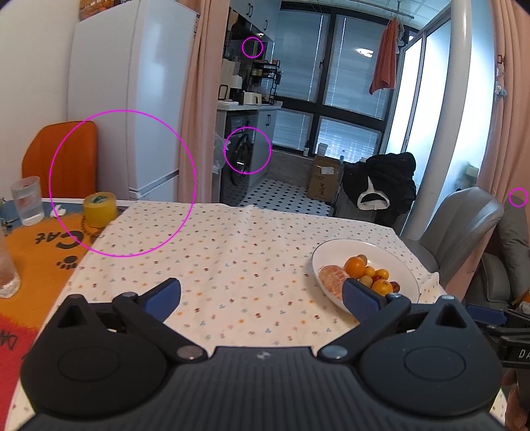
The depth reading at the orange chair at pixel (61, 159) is 31.2 inches.
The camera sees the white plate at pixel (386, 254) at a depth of 17.7 inches.
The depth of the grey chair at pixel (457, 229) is 37.3 inches.
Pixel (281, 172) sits 114.2 inches from the camera.
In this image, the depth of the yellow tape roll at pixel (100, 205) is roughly 16.9 inches.
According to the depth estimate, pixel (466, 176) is 40.9 inches from the camera.
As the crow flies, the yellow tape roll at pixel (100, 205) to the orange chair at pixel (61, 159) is 27.6 inches.
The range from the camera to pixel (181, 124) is 44.1 inches.
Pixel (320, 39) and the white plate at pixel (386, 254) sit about 111.2 inches from each other.
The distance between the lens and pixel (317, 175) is 99.4 inches.
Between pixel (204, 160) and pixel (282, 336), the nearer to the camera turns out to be pixel (282, 336).
